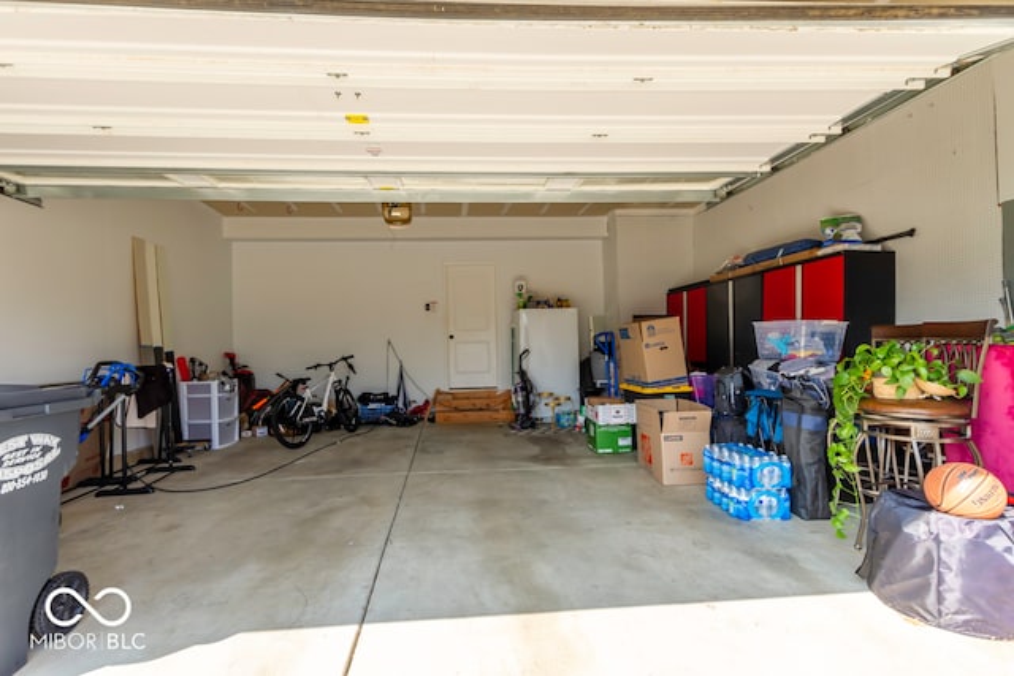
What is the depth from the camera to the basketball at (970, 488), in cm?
171.0
